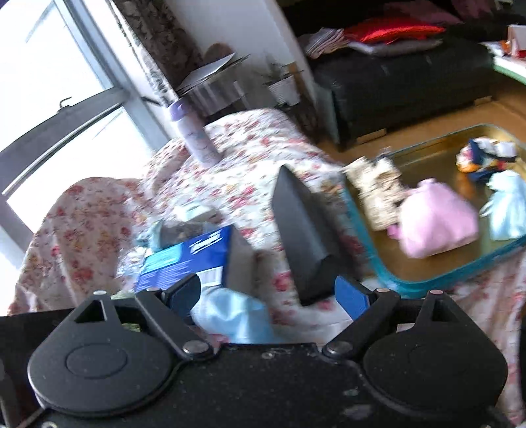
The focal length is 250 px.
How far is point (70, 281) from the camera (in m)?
0.318
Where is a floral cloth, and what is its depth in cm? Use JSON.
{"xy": [72, 257], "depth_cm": 35.0}
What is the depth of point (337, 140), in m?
1.033
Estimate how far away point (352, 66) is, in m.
0.842
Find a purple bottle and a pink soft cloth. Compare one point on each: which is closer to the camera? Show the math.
Purple bottle: pixel (187, 122), depth ≈ 49.9 cm
Pink soft cloth: pixel (437, 220), depth ≈ 18.0 cm
Comparison: 18.0 < 49.9
Closer: pink soft cloth
